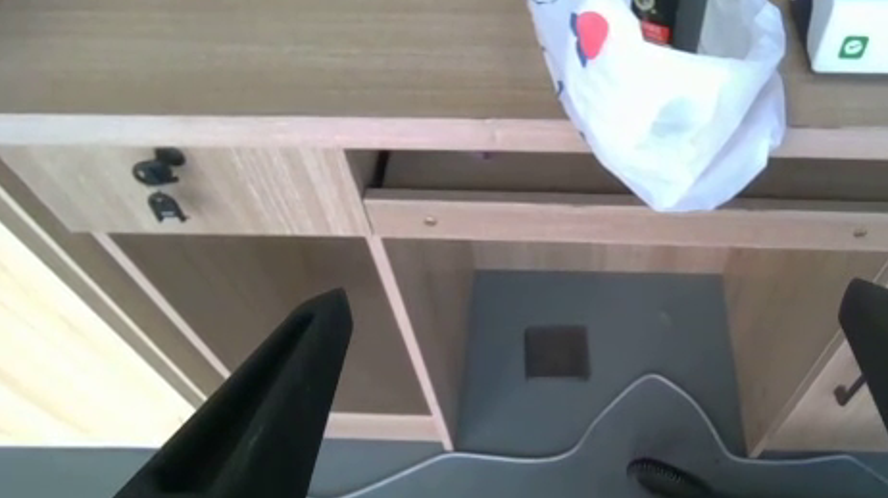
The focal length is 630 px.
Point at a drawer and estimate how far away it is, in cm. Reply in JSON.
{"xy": [275, 189], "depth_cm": 55.2}
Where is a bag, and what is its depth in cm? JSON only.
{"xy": [677, 112], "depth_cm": 37.4}
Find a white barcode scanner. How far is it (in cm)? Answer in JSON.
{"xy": [877, 22], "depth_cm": 45.6}
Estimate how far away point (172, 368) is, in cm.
81.6
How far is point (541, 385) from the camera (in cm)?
114.3
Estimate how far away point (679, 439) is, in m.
1.084
